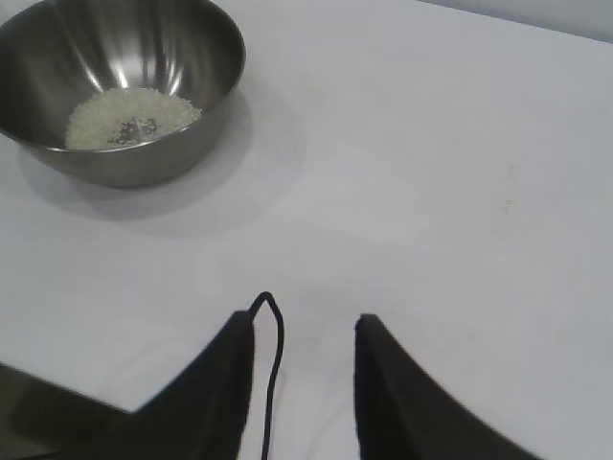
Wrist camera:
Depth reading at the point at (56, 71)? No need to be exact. 0.40m or so.
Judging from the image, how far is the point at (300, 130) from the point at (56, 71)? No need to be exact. Around 0.20m.
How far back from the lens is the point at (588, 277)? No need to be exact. 0.34m.
